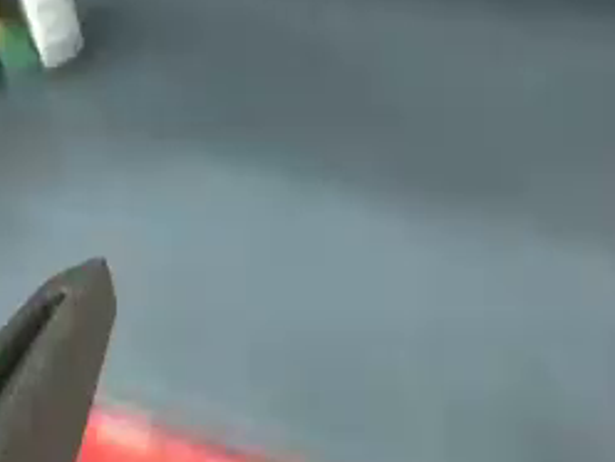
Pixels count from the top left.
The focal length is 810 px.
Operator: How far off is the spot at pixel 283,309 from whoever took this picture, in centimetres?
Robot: Roughly 30.1 centimetres.
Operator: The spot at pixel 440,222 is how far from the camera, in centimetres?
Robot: Close to 32.9 centimetres.
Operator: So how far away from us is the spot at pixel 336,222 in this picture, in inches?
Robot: Estimated at 13.0 inches.
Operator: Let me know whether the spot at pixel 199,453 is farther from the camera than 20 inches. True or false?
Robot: False
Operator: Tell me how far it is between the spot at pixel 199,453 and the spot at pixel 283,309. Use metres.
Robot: 0.066 metres
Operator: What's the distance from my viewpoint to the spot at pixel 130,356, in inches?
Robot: The camera is 11.3 inches from the spot at pixel 130,356.
